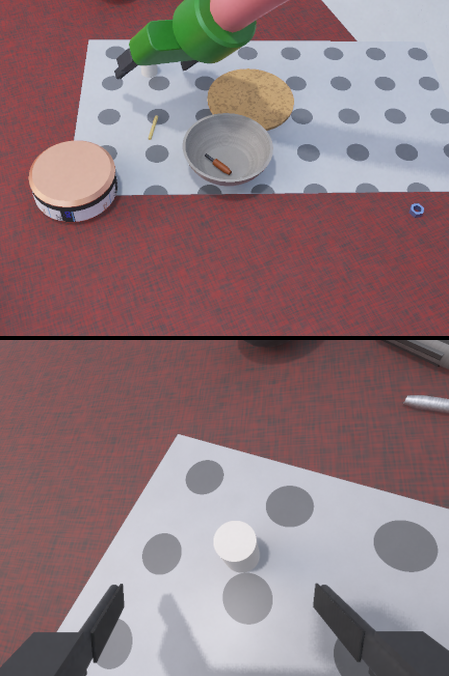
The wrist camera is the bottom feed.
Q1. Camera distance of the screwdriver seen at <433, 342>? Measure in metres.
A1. 0.166 meters

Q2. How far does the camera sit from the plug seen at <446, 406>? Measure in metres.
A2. 0.156 meters

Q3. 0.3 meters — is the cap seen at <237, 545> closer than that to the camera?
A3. yep

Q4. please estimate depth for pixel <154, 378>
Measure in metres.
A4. 0.223 meters

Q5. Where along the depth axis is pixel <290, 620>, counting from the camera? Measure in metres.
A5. 0.130 meters

